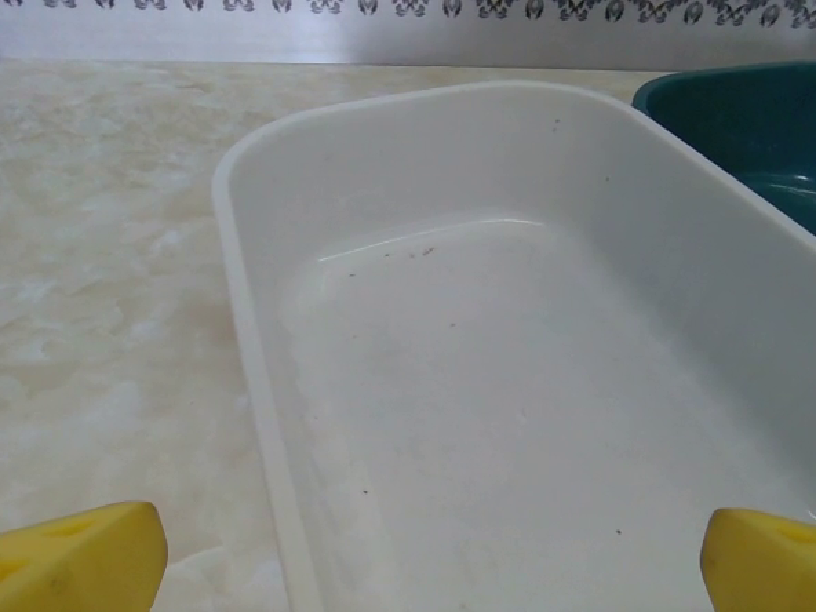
[request] If I want the jaws centered on the teal bin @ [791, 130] vertically in the wrist view, how far up or down do I go (mm)?
[reply] up by 45 mm
[request] Compute the distance along the gripper's forward axis from the finger tips to the white tray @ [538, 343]. (in mm)
[reply] approximately 120 mm
[request] How far sideways must you move the gripper to be aligned with the white tray (mm)?
[reply] right by 41 mm
[request] Does the teal bin lie on the left-hand or right-hand side of the gripper?
[reply] right
[request] Is the gripper going to be short of the teal bin even after moving 100 mm in the direction it points? (Y/N)
[reply] Y
